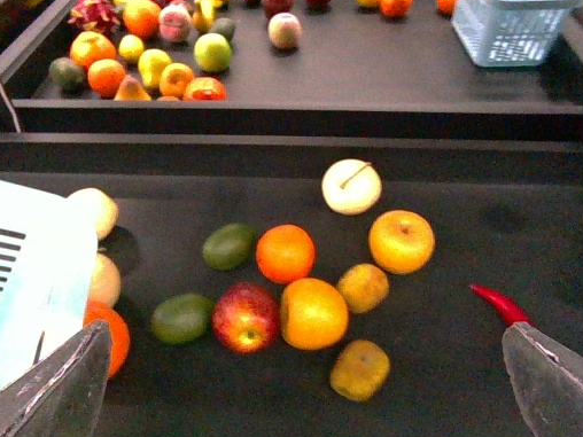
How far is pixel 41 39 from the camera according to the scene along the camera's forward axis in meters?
1.07

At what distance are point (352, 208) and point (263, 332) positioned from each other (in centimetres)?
28.1

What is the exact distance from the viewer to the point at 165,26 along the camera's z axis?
1.20 m

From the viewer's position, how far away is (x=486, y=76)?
1106 millimetres

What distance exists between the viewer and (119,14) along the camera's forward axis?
1.30m

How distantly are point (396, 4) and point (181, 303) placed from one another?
109.5 centimetres

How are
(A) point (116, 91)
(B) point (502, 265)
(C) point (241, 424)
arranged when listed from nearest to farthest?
(C) point (241, 424)
(B) point (502, 265)
(A) point (116, 91)

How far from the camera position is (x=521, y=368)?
96 millimetres

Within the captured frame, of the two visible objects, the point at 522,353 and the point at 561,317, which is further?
the point at 561,317

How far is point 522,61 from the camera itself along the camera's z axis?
113.5 centimetres

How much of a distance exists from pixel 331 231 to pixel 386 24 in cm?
81.9

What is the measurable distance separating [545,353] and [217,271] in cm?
61.7

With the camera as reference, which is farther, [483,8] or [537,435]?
[483,8]

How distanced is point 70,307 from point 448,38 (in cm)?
121.2

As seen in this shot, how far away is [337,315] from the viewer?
556 mm

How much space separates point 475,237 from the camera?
0.74m

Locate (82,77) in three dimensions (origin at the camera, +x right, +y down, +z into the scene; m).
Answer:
(-0.489, -0.330, 1.050)

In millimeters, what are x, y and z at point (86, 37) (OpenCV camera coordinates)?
(-487, -431, 1070)

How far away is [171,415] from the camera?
1.731ft

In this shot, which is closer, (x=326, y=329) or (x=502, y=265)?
(x=326, y=329)

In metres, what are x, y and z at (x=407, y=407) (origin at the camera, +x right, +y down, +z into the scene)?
(0.138, 0.225, 0.540)

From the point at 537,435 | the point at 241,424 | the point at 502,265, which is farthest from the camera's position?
the point at 502,265

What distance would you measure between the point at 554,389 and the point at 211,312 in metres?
0.54
